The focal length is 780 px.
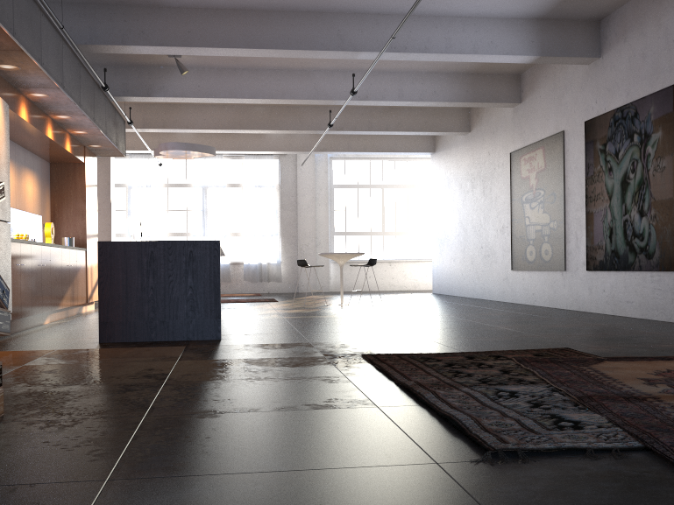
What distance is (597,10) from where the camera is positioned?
10.1 m

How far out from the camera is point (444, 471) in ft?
8.42

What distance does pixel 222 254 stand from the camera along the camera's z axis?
12072mm

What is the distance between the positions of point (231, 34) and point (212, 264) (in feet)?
12.2

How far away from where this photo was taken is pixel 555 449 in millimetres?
2757

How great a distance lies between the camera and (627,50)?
32.2 ft

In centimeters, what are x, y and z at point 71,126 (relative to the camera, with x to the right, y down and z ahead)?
(-373, -177, 1097)

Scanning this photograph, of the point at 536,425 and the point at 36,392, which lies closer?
the point at 536,425

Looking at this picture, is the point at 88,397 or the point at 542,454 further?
the point at 88,397

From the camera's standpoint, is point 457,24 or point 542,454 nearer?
point 542,454

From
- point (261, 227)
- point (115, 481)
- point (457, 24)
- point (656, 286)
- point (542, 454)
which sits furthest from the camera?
point (261, 227)

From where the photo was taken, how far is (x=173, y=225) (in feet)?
69.0

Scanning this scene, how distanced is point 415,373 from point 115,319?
3.66 meters

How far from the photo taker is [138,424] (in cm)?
341

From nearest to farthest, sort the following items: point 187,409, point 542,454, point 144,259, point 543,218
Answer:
point 542,454 < point 187,409 < point 144,259 < point 543,218

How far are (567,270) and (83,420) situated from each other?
366 inches

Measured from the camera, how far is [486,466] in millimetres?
2614

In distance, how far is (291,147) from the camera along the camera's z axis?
1863cm

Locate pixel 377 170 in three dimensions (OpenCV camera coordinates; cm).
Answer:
(114, -233, 2199)

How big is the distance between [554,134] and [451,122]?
442 cm

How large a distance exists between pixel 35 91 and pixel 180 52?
1.98 metres

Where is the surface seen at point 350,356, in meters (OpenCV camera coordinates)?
(0.10, 0.79, 5.89)

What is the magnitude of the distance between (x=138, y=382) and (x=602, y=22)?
842cm
